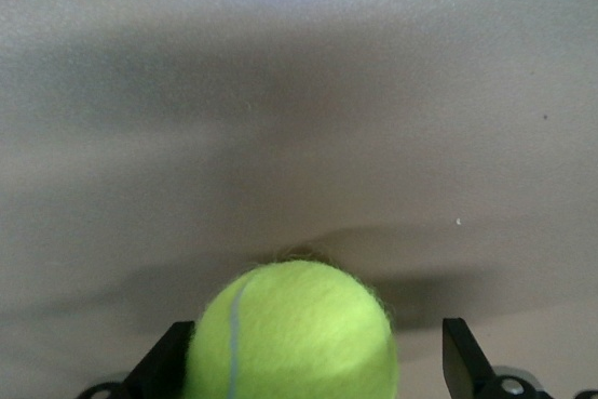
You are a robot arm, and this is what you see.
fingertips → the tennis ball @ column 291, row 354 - 0.054 m
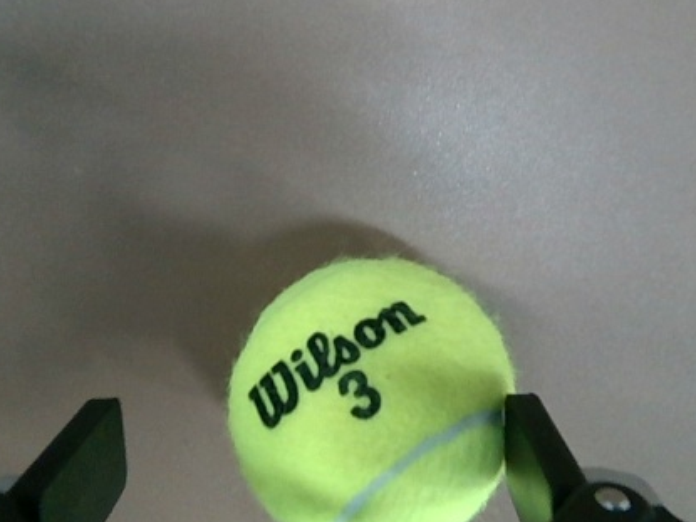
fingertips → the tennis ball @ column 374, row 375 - 0.039 m
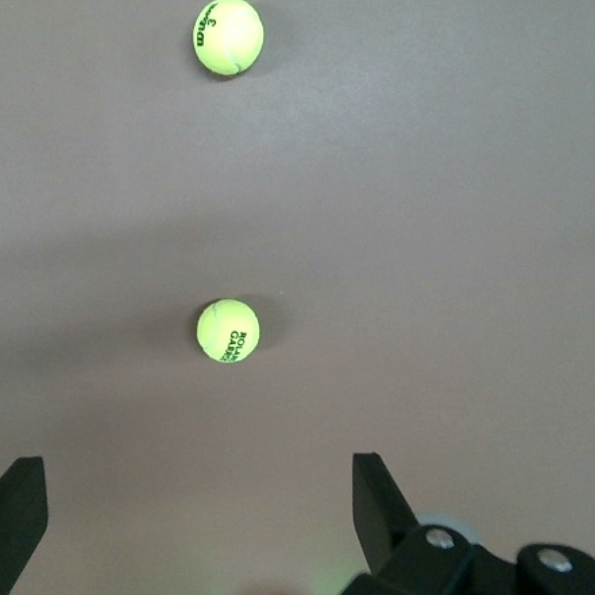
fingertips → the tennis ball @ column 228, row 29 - 0.425 m
